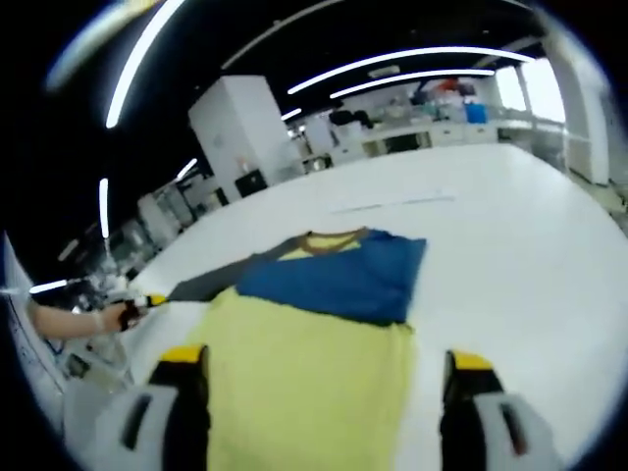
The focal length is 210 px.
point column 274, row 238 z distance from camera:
19.7 inches
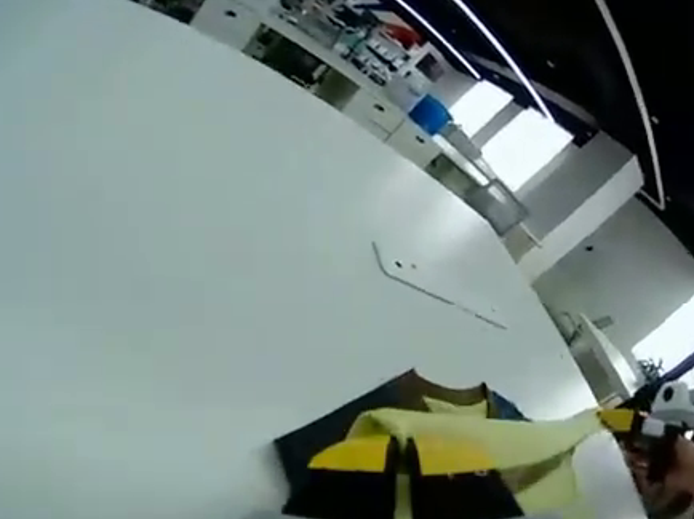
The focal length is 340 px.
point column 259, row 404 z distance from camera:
6.7 inches
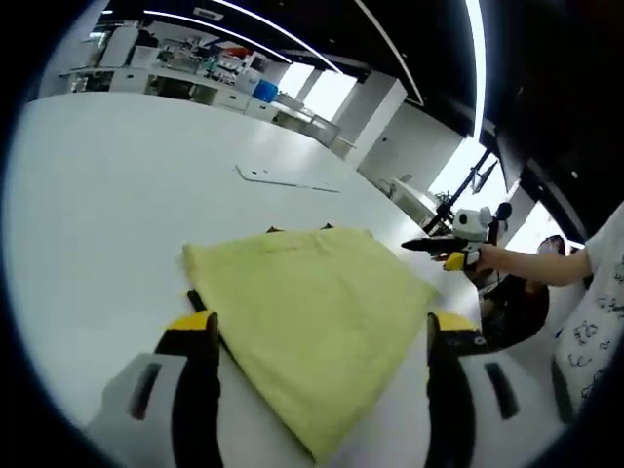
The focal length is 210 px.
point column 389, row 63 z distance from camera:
121.4 inches
